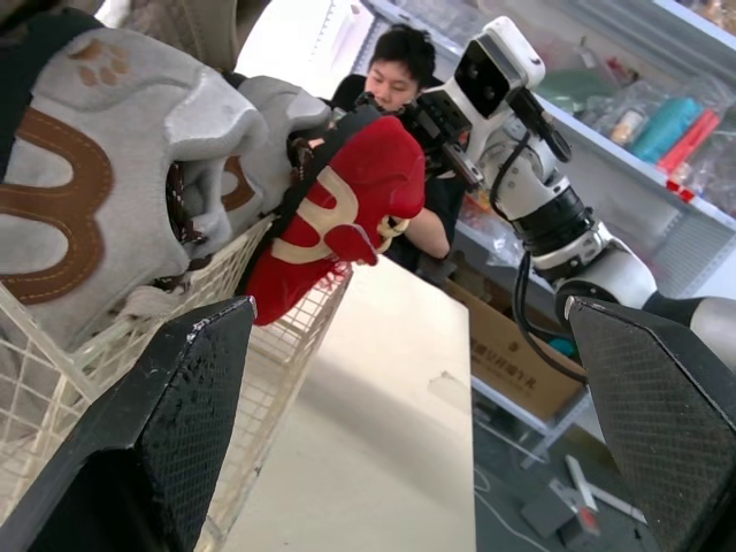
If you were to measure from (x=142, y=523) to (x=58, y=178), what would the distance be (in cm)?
11.9

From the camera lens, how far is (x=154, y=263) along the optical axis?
0.148 meters

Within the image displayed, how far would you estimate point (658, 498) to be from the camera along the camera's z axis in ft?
0.231

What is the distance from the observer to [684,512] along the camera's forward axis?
64 mm

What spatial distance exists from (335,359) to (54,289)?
0.328 meters

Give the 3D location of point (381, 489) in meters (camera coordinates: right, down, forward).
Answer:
(0.010, 0.165, 0.342)

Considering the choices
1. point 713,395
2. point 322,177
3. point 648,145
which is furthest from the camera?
point 648,145

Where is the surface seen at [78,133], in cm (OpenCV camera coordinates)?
(-8.8, -4.2, 13.6)

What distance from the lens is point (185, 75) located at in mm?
150

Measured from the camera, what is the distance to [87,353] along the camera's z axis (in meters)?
0.129

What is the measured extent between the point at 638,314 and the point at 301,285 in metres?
0.214

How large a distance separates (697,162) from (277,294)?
1.581 m

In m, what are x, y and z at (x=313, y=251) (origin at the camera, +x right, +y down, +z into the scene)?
(-0.032, -0.012, 0.260)

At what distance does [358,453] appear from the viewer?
14.22 inches

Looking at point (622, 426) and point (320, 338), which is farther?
point (320, 338)

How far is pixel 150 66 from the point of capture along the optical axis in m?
0.145

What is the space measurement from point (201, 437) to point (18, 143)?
12.2 cm

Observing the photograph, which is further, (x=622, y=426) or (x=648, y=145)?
(x=648, y=145)

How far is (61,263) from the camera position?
5.60 inches

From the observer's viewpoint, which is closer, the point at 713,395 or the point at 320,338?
the point at 713,395

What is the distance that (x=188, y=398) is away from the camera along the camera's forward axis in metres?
0.068

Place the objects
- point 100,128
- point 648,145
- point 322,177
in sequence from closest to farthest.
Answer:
1. point 100,128
2. point 322,177
3. point 648,145

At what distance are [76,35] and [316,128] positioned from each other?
5.58 inches
